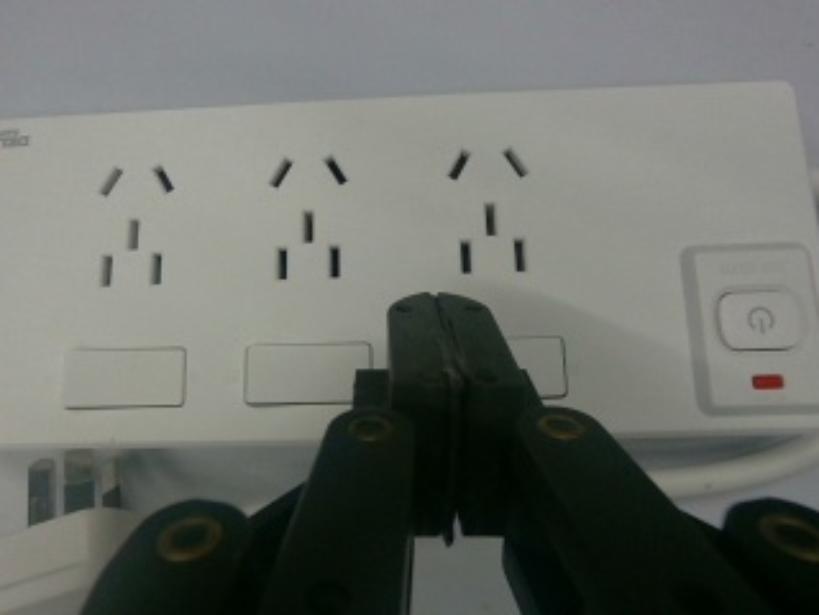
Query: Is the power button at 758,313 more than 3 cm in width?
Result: No
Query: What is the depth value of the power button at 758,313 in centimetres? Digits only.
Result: 12.2
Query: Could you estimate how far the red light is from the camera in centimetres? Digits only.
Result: 11.9
